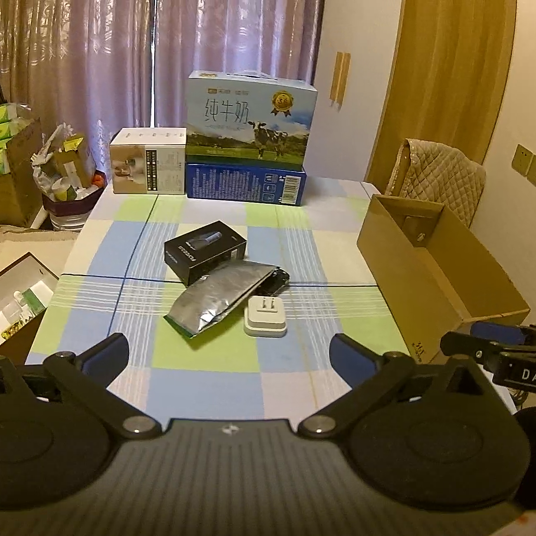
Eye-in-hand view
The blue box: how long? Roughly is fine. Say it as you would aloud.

two hundred eighty-five millimetres

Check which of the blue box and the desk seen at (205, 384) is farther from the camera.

the blue box

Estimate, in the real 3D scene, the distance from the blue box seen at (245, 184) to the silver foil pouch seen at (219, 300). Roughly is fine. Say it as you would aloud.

three hundred sixty-two millimetres

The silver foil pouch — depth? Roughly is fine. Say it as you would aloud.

four hundred forty-five millimetres

